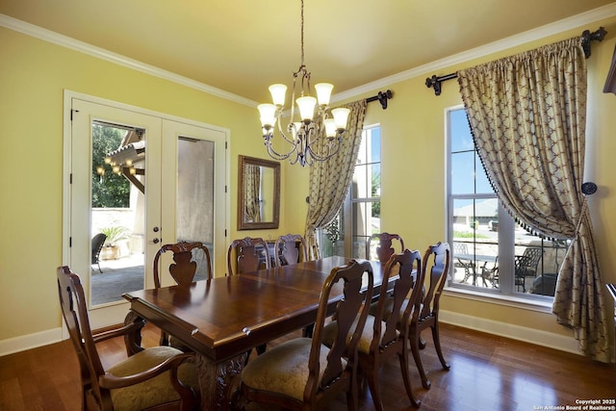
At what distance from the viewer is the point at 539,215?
2744 mm

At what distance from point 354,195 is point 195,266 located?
2.58m

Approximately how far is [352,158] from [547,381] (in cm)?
293

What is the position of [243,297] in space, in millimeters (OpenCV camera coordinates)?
(-386, 557, 1813)

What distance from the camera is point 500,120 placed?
9.75 ft

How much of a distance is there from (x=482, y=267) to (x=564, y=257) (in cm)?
71

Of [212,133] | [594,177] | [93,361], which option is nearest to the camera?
[93,361]

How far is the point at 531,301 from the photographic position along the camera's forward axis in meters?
2.89

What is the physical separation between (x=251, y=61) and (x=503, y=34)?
2586 millimetres

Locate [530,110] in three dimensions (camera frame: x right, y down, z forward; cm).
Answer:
(208, -89, 280)

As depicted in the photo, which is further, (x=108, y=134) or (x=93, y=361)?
(x=108, y=134)

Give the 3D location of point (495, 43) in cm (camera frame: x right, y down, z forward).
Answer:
(190, -165, 306)

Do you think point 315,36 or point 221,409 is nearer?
point 221,409

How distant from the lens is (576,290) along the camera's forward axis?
251 cm

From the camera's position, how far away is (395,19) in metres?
2.68

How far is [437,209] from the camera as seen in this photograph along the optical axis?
3.44 metres

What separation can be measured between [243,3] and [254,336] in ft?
8.27

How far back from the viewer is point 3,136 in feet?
8.73

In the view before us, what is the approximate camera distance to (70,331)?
1.30 metres

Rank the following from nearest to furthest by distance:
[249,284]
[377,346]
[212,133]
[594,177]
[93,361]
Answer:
[93,361], [377,346], [249,284], [594,177], [212,133]

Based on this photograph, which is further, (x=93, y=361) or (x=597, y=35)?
(x=597, y=35)

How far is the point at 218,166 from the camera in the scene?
4.24m

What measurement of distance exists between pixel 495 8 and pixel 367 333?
2812mm
